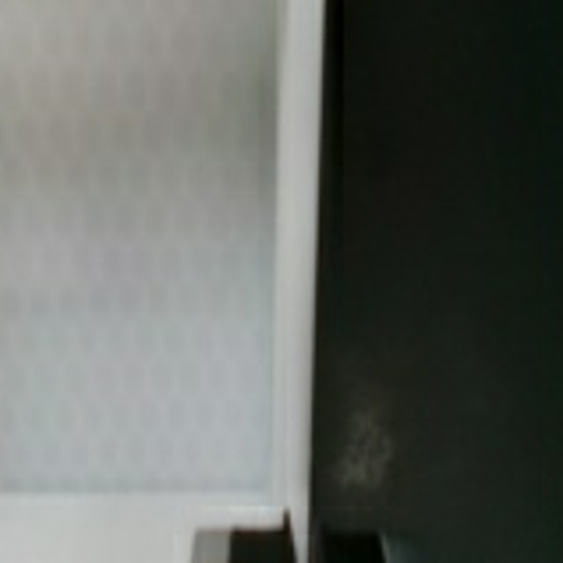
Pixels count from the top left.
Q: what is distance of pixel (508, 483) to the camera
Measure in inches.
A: Its depth is about 5.7 in.
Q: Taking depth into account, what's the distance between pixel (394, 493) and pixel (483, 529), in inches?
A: Close to 1.0 in.
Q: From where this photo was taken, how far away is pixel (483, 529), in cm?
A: The depth is 14.7 cm.
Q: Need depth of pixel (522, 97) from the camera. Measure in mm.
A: 125 mm, roughly.
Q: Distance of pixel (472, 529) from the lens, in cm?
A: Close to 14.7 cm.
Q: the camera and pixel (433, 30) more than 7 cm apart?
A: yes
